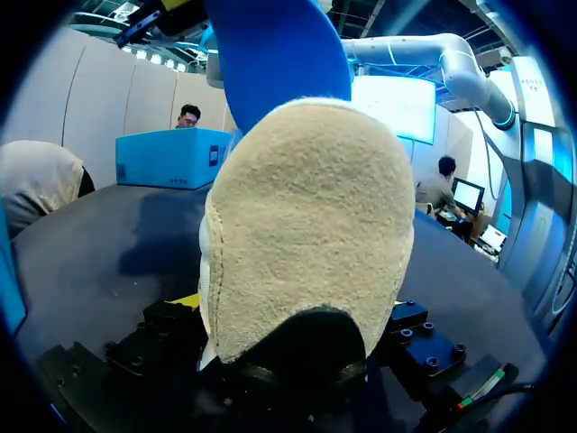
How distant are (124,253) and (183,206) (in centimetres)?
16.0

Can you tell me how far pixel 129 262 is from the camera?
14.0 cm

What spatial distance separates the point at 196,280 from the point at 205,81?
9.241 ft

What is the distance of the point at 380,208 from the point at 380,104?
6.592 feet

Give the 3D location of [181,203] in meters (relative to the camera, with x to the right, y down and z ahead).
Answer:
(-0.190, -0.032, 0.308)

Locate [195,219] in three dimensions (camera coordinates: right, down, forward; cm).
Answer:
(-13.2, -0.2, 25.5)

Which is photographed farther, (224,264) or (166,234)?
(166,234)

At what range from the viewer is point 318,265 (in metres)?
0.051

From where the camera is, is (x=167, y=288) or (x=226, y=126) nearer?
(x=167, y=288)

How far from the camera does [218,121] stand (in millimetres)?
2359

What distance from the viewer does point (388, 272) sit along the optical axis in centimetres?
5.2

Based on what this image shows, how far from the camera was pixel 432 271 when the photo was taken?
7.44 inches

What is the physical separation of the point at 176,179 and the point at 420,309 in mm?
470

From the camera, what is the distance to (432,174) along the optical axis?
1.538 m

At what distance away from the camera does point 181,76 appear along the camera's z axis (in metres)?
1.628

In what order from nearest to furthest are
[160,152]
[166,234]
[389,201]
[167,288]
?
[389,201] → [167,288] → [166,234] → [160,152]

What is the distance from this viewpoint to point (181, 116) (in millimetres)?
1385

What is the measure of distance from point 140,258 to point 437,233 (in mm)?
521

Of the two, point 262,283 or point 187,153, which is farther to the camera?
point 187,153

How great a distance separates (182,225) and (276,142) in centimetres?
23.1

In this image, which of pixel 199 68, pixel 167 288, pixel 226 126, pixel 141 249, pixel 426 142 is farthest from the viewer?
pixel 199 68

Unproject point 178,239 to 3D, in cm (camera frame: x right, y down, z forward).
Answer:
(-12.6, 2.1, 19.8)

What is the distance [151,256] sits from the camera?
15.7cm
